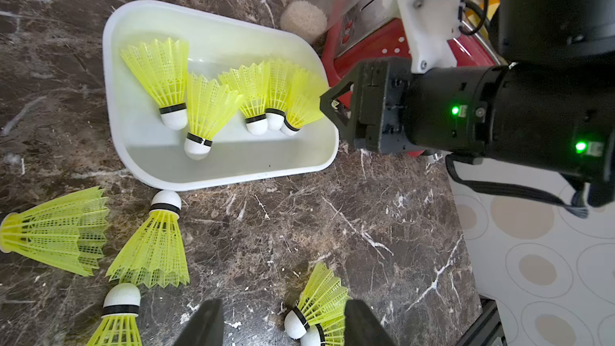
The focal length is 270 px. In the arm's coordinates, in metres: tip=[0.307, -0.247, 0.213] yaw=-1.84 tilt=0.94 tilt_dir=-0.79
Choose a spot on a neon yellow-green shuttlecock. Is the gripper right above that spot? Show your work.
Neon yellow-green shuttlecock: pixel (149, 262)
Where the gripper would land: (170, 276)
Offset right in the picture ≈ -0.022 m
Offset up in the picture ≈ 0.012 m
Picture right, in the arm's axes = (cos(yaw), sin(yaw)) = (cos(-1.84), sin(-1.84)) = (-0.266, -0.964)
Picture up, in the arm's axes = (-sin(yaw), cos(yaw)) = (0.964, -0.266)
Move = offset right * picture right + offset up * picture up = -0.022 * (-0.266, -0.964) + 0.012 * (0.964, -0.266) = (0.017, 0.018) m
Target = tip + move = (0.307, -0.247) + (0.017, 0.018) = (0.324, -0.229) m
Distance to move = sqrt(0.017^2 + 0.018^2) = 0.025 m
Lined up (within 0.02 m)? 0.025 >= 0.02, so no
